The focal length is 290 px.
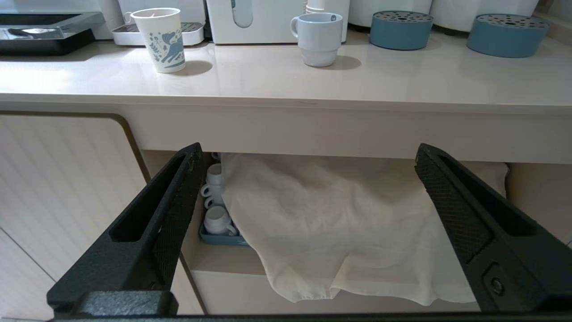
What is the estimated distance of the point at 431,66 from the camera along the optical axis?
1.674ft

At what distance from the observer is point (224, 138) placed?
475 millimetres

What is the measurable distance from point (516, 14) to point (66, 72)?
0.876m

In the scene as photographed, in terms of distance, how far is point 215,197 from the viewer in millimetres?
807

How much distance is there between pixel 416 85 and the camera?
17.60 inches

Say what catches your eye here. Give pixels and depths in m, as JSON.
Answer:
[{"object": "pale cloth", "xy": [339, 223], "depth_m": 0.715}, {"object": "squat white mug", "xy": [318, 38], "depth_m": 0.472}, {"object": "counter", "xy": [286, 89], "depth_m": 0.440}, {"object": "patterned paper cup", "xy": [163, 38], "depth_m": 0.460}]

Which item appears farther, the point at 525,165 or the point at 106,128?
the point at 525,165

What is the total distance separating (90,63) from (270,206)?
0.479m

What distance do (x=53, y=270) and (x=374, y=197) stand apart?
0.894 meters

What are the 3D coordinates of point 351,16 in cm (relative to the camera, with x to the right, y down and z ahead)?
(15.5, -34.4, 67.7)

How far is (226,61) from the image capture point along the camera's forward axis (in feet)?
1.763

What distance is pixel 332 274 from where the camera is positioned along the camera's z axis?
2.398ft

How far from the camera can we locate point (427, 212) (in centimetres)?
66.8

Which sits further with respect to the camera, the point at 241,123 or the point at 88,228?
the point at 88,228

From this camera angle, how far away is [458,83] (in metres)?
0.451

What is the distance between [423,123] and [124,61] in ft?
1.776

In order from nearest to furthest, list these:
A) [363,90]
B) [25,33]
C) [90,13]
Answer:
[363,90] → [25,33] → [90,13]

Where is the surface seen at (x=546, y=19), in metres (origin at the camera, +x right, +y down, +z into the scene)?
(0.585, -0.322, 0.646)
